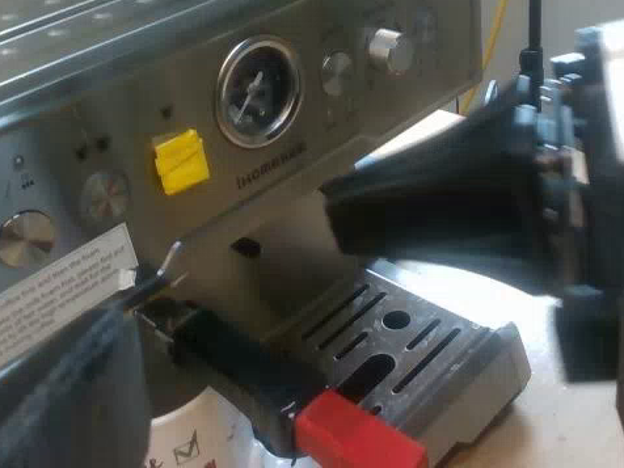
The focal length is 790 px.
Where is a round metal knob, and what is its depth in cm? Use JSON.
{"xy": [26, 235], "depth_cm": 24.8}
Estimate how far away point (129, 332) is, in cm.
11.3
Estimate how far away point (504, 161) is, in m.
0.211
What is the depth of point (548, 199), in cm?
20.9
